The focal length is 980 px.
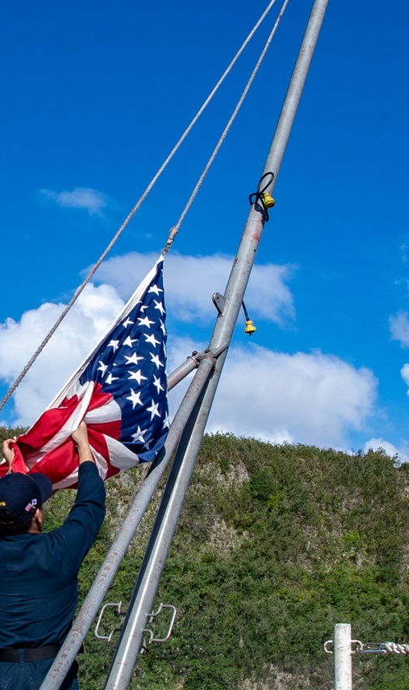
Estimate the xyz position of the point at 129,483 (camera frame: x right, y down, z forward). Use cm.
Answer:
(-192, 354, 2521)

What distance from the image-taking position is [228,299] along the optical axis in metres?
6.04

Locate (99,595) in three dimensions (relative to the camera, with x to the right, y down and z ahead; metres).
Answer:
(-0.48, 1.14, 4.50)

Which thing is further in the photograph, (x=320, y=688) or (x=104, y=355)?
(x=320, y=688)

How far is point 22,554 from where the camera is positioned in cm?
407

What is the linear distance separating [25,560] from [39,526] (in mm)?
298

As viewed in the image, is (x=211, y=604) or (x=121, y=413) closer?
(x=121, y=413)

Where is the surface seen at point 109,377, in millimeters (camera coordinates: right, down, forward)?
(-560, 190, 5732)

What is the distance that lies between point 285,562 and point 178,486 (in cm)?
2106

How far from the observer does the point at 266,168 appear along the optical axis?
6.33 meters

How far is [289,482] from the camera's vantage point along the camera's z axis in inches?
1090

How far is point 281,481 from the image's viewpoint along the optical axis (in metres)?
27.7

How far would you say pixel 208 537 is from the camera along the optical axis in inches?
1004

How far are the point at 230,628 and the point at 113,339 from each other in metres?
14.8

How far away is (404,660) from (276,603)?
309 centimetres

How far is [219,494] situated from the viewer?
26.3 meters

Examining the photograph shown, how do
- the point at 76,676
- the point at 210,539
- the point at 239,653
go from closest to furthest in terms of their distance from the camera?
the point at 76,676
the point at 239,653
the point at 210,539

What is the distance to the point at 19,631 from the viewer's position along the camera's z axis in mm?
4075

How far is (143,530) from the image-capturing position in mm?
23037

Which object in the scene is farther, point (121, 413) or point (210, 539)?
point (210, 539)

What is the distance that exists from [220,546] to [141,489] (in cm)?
2086

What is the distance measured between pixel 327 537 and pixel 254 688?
351 inches

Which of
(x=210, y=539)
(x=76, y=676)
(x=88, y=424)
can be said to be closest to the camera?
(x=76, y=676)
